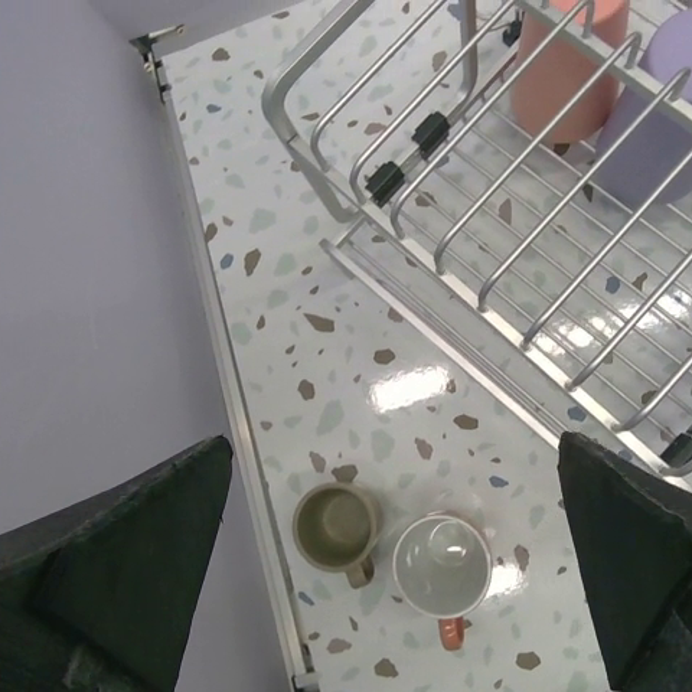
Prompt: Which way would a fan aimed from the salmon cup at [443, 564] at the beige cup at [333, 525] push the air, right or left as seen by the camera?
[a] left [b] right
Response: [a]

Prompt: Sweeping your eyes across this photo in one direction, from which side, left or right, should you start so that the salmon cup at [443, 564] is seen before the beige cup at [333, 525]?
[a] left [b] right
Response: [b]

